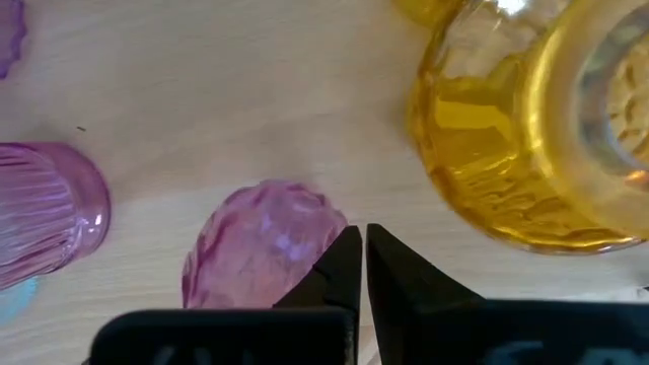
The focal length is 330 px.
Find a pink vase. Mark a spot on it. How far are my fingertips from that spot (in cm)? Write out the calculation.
Where the fingertips would meet: pixel (362, 238), depth ≈ 10.9 cm
Pink vase: pixel (55, 202), depth ≈ 14.2 cm
Ahead = object depth - fingertip depth = 14.2 - 10.9 = 3.3 cm
Right of the fingertips ≈ -13.0 cm
Down from the fingertips ≈ -1.0 cm
Total distance = √(ahead² + right² + down²) = √(3.3² + (-13.0)² + (-1.0)²) = 13.4 cm
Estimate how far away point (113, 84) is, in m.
0.158
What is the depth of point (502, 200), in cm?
6.9
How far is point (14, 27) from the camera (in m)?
0.153
